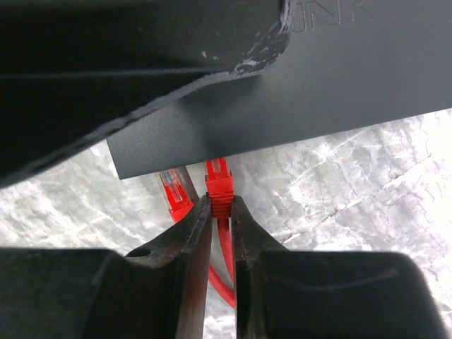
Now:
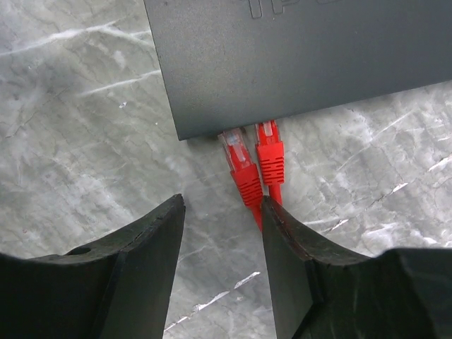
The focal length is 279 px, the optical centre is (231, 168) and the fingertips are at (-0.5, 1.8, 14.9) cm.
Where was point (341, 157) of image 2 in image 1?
[296, 170]
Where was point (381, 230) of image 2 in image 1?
[333, 245]
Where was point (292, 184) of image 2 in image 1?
[244, 196]
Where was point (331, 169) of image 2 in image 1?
[285, 183]
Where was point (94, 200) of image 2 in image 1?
[30, 205]
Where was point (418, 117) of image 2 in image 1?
[376, 133]
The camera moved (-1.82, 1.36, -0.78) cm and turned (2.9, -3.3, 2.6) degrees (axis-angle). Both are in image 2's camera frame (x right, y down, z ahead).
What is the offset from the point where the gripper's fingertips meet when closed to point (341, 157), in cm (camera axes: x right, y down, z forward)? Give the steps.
Same point in image 1: (296, 170)
Lens distortion: small
Without the rotation = (296, 170) rotated by (-2.9, 3.3, -2.6) degrees = (314, 181)
Parallax in x = 314 − 341 = -27 px
Pixels from centre = 314 − 231 = 83 px
Depth = (focal length × move right − pixels from centre × move ahead) ÷ parallax = (279 × (-1.82) − 83 × (-0.78)) ÷ (-27) = (-507.78 − (-64.74)) ÷ (-27) = -443.04 ÷ (-27) = 16.4 cm
Right of the camera = (x − centre x) × depth ÷ focal length = (341 − 231) × 16.4 ÷ 279 = 6.5 cm
Down from the camera = (y − centre y) × depth ÷ focal length = (157 − 168) × 16.4 ÷ 279 = -0.6 cm
Offset = (right, down, depth) − fingertips = (6.5, -0.6, 16.4) − (-0.5, 1.8, 14.9) = (7.0, -2.4, 1.5) cm
Between the fingers? no
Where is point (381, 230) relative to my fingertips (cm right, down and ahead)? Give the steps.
Same point in image 1: (333, 245)
Lens distortion: small
Without the rotation = (333, 245) rotated by (-2.9, 3.3, -2.6) degrees = (357, 257)
Parallax in y = 257 − 230 = 27 px
Pixels from centre = 257 − 168 = 89 px
Depth = (focal length × move down − pixels from centre × move ahead) ÷ parallax = (279 × 1.36 − 89 × (-0.78)) ÷ 27 = (379.44 − (-69.42)) ÷ 27 = 448.86 ÷ 27 = 16.6 cm
Right of the camera ≈ 9.1 cm
Down from the camera ≈ 3.8 cm
Offset = (right, down, depth) − fingertips = (9.1, 3.8, 16.6) − (-0.5, 1.8, 14.9) = (9.6, 2.0, 1.7) cm
Between the fingers? no
